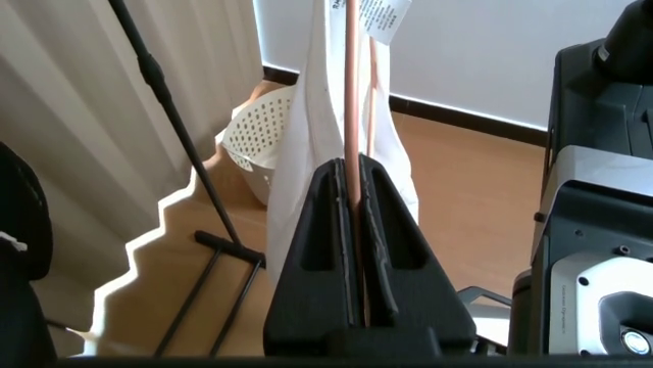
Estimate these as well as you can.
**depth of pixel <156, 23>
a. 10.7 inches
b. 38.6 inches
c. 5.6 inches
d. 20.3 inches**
b. 38.6 inches

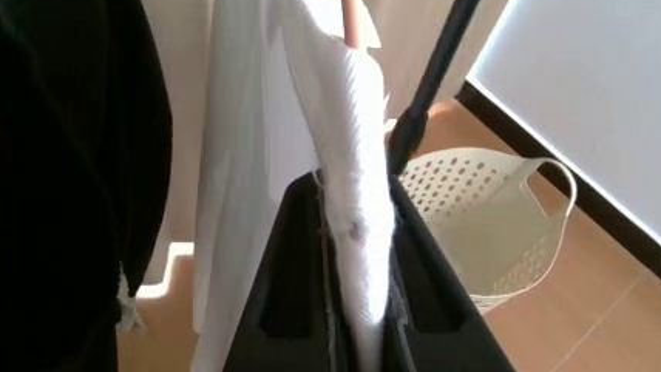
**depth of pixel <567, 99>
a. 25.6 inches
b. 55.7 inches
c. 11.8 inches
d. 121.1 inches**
b. 55.7 inches

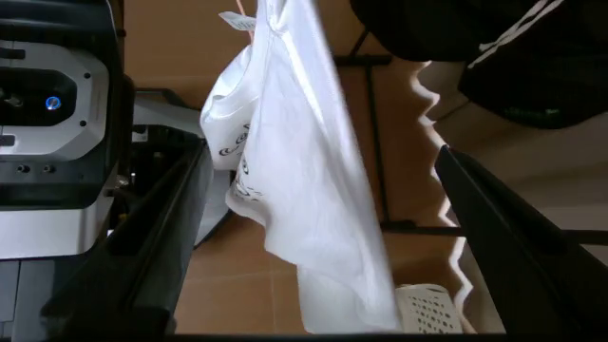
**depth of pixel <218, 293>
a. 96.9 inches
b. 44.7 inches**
b. 44.7 inches

